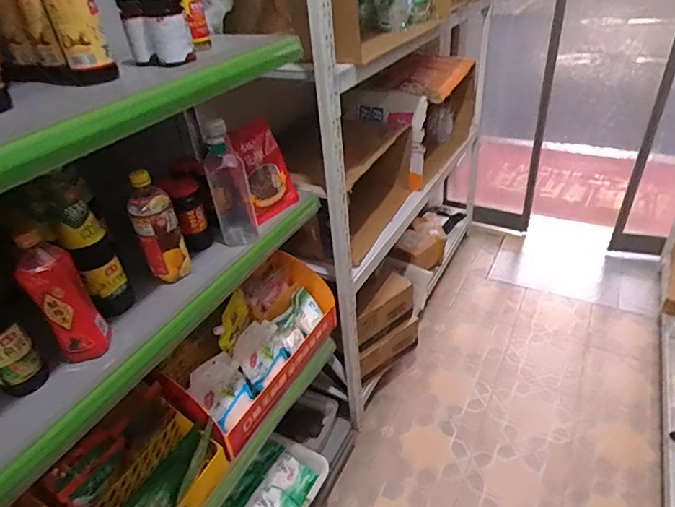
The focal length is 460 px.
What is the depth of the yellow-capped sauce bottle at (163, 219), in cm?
82.7
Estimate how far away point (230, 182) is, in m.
0.88
